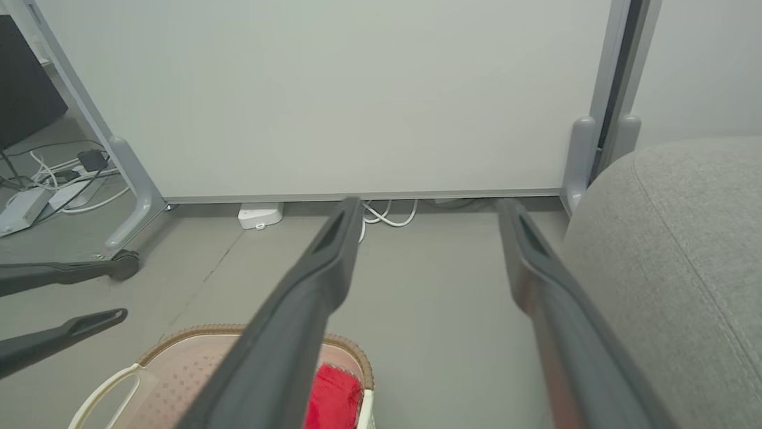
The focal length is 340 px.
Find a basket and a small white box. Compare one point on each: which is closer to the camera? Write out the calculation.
Basket: pixel (172, 370), depth: about 41.7 cm
Small white box: pixel (259, 215), depth: about 79.8 cm
Comparison: 41.7 < 79.8
Closer to the camera: basket
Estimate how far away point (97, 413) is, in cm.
48.3
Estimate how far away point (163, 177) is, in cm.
76.2
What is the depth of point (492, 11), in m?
0.52
